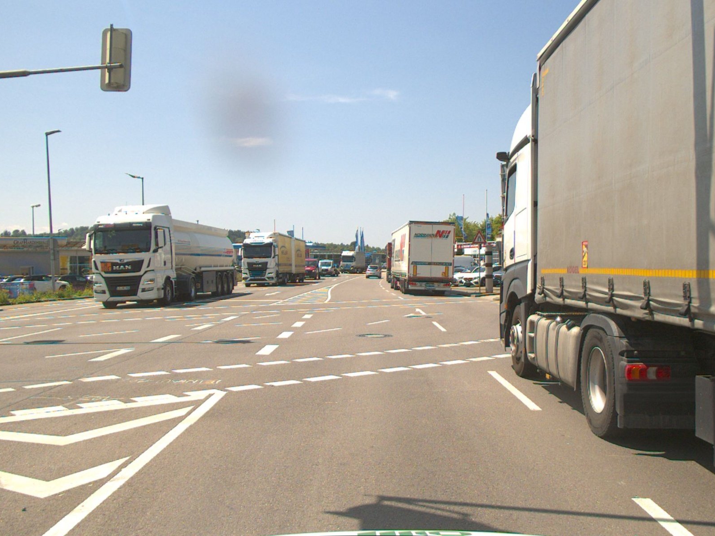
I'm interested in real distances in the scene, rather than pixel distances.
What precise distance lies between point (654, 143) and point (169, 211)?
26.5m

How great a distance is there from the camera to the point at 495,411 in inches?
301

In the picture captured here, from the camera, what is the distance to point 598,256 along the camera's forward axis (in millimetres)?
6693

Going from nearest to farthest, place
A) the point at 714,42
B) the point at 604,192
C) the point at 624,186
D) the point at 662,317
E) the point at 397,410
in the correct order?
the point at 714,42 < the point at 662,317 < the point at 624,186 < the point at 604,192 < the point at 397,410

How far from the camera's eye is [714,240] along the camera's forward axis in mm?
4443

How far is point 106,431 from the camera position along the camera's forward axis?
6681 mm

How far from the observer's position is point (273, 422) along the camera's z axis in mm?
7145

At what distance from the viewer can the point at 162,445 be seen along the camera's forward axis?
617 centimetres

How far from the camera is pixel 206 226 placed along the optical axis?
119 ft

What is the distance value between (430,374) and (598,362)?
12.0 feet

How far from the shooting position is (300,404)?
26.1 ft

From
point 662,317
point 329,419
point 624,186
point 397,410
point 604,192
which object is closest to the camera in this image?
point 662,317

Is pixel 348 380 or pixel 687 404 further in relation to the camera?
pixel 348 380

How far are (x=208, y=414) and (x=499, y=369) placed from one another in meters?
4.94

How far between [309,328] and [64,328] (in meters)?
6.20

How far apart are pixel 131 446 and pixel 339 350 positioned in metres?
7.15

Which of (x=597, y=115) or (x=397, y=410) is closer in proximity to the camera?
(x=597, y=115)

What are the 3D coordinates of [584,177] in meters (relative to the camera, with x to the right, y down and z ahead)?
(2.23, -0.85, 7.03)

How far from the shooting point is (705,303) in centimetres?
454

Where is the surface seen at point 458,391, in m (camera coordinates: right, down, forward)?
(1.24, 1.44, 8.85)

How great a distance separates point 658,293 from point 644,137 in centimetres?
119

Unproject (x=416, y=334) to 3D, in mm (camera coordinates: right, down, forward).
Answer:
(1317, 1419, 16055)

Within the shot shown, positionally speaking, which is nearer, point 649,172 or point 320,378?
point 649,172
